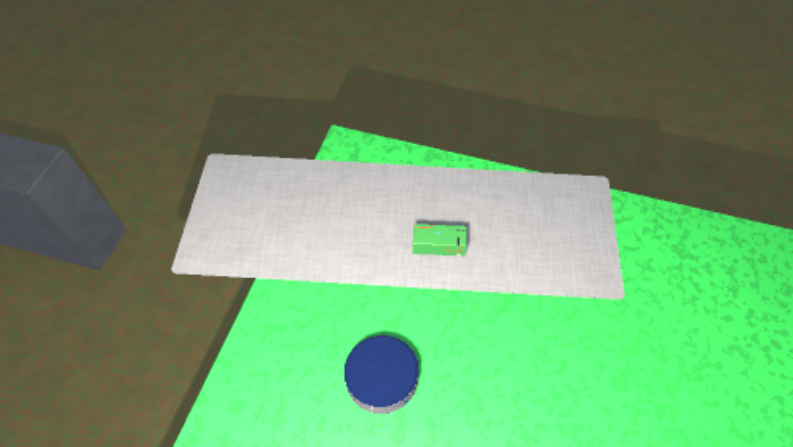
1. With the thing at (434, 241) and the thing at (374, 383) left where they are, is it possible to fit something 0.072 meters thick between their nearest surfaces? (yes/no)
Yes.
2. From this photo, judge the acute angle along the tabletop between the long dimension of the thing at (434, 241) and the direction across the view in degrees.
4
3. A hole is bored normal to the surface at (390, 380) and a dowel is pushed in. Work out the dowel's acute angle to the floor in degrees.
90
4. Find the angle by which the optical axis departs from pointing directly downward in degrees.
34
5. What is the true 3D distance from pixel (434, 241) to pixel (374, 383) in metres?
0.205
